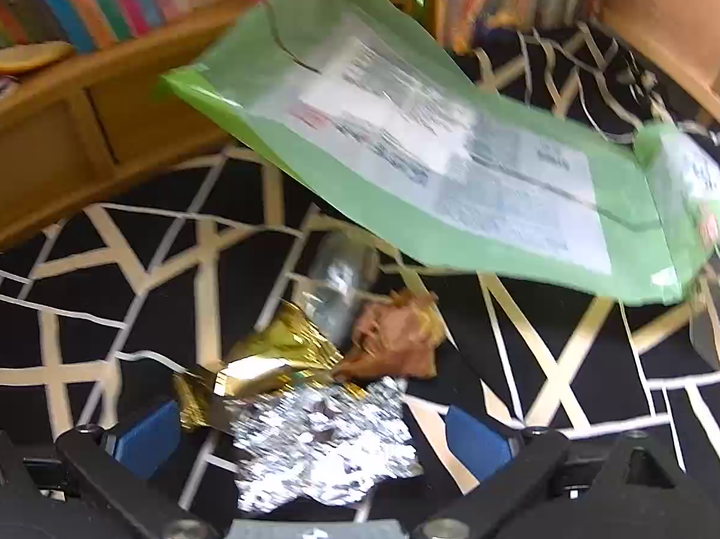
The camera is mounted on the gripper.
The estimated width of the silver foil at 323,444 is 0.06 metres.
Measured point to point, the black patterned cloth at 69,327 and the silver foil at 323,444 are 0.14 metres apart.
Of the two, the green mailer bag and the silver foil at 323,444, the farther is the green mailer bag.
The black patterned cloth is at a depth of 0.21 metres.
